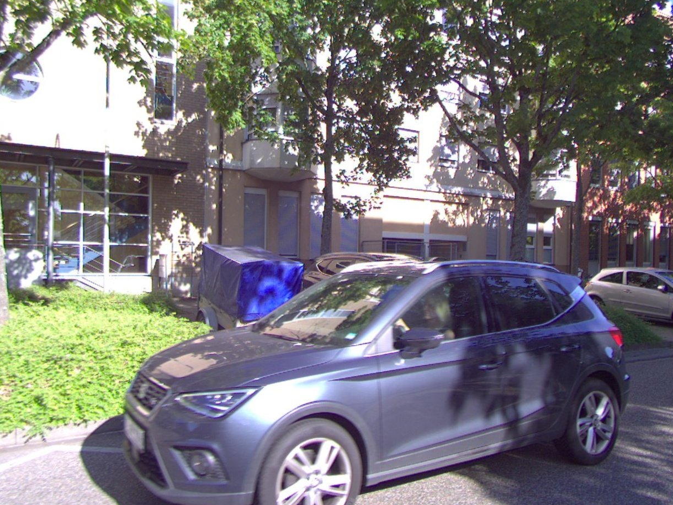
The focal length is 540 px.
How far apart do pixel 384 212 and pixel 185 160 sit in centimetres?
862

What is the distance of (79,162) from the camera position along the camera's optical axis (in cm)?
1619

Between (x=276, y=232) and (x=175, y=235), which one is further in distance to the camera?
(x=276, y=232)

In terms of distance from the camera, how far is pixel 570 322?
441 centimetres

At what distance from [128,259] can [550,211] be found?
20.9 m

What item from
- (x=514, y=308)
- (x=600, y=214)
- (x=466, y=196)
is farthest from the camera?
(x=600, y=214)

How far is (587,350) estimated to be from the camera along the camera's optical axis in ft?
14.2

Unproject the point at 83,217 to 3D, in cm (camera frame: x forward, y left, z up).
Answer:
(1880, 900, 121)

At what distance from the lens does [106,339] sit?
577cm

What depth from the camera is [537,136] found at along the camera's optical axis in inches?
514

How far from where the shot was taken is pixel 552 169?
26563 mm

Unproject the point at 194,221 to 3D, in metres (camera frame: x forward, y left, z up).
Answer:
(18.09, 4.82, 0.99)

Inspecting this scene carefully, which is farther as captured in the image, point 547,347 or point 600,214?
point 600,214

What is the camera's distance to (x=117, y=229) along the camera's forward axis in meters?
17.2

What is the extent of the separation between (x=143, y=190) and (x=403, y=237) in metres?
9.75

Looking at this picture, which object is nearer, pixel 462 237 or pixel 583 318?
pixel 583 318

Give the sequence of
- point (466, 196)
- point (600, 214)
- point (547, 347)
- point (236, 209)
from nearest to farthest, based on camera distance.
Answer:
point (547, 347)
point (236, 209)
point (466, 196)
point (600, 214)

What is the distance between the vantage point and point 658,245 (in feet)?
114

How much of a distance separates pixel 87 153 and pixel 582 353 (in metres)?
14.2

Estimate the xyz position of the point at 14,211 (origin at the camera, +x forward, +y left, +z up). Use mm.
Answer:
(19140, 11749, 1428)

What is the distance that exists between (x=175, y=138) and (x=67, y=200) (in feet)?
15.0

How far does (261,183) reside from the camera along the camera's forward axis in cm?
1953

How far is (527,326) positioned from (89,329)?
4.74 metres
